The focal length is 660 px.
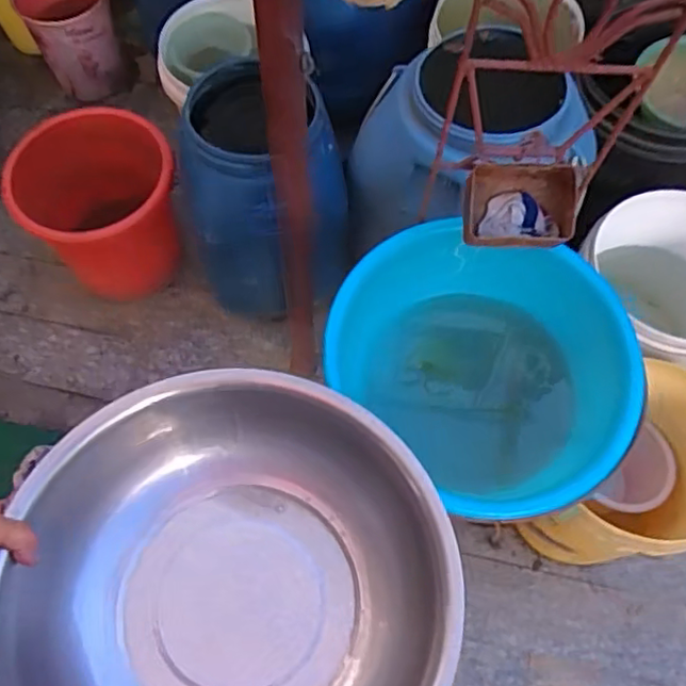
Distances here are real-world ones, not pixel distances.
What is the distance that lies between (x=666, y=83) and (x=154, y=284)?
1.119 meters

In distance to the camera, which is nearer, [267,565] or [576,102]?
[267,565]

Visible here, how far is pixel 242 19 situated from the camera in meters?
1.436

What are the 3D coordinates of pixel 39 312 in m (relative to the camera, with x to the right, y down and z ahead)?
(-0.673, -0.064, 1.453)

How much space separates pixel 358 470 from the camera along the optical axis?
605 mm

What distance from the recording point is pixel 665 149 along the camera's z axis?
1195mm

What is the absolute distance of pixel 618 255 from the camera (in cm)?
128.7

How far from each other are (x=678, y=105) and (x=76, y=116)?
1.177 m

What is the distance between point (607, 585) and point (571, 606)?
80 mm

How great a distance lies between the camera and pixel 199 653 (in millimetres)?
590

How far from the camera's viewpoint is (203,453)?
63.4 centimetres

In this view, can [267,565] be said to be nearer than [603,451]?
Yes

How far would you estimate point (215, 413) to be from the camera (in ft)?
2.049

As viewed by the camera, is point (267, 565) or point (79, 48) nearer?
point (267, 565)

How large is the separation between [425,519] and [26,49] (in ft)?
5.823

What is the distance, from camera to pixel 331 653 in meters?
0.596

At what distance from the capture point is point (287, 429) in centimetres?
62.8

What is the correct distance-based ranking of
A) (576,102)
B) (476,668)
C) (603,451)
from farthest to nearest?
(476,668) > (576,102) > (603,451)

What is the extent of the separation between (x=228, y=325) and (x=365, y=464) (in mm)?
917

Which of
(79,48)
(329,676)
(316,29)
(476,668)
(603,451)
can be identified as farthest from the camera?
(79,48)

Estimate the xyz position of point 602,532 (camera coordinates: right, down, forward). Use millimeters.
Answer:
(377, 277, 953)

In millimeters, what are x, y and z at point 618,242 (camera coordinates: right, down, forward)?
(517, -185, 1268)

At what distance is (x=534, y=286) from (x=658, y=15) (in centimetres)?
35.0
